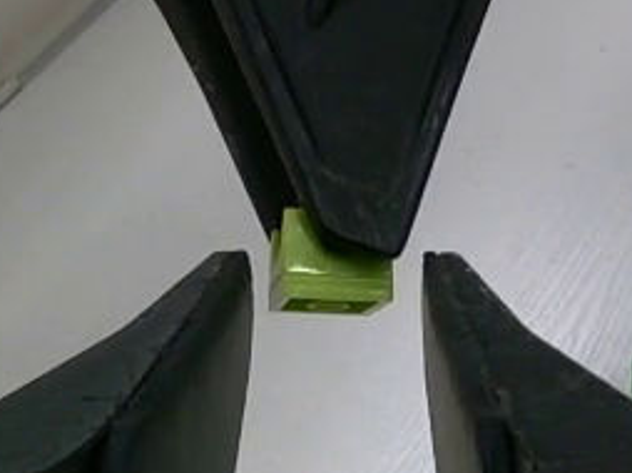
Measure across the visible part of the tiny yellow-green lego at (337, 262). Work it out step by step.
Physical span ≈ 1.7 cm
Edges: (271, 260), (393, 265)
Apparent span = √((393 − 271)² + (265 − 260)²) = 122 px
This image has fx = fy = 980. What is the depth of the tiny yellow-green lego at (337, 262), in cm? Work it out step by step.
Depth = focal length × physical span ÷ apparent span = 980 × 1.7 ÷ 122 = 13.7 cm
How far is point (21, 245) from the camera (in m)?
0.557
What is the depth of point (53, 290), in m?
0.532
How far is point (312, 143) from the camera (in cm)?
13.6
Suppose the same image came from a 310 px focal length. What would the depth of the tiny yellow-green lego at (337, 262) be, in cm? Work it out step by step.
Depth = focal length × physical span ÷ apparent span = 310 × 1.7 ÷ 122 = 4.3 cm
